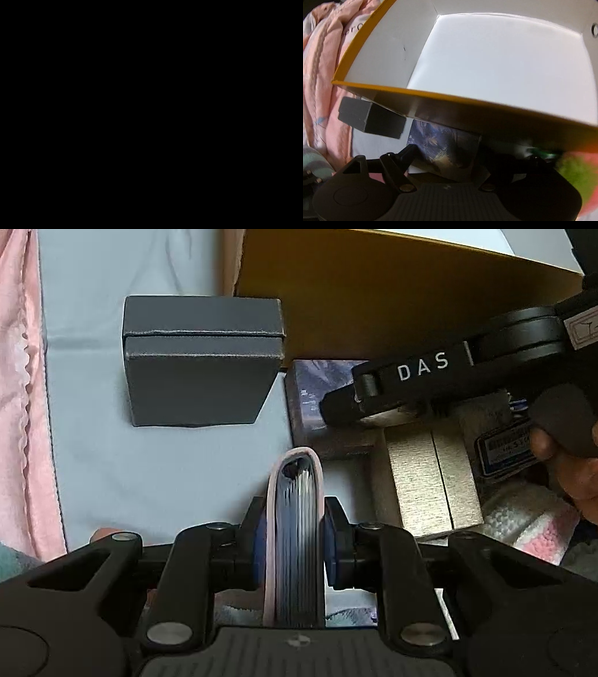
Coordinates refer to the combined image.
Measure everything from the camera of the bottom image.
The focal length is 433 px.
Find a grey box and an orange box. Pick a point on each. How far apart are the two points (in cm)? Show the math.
Grey box: pixel (203, 361), depth ≈ 18.5 cm
Orange box: pixel (400, 263), depth ≈ 19.2 cm
Offset in the image plane ≈ 10.2 cm
Depth offset = 19.2 − 18.5 = 0.7 cm
Total distance = √(offset in the image plane² + depth offset²) = √(10.2² + 0.7²) = 10.2 cm
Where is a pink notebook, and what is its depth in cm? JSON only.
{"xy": [296, 511], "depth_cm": 13.7}
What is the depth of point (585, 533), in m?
0.195
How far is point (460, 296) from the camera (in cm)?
22.0
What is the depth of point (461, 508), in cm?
20.2
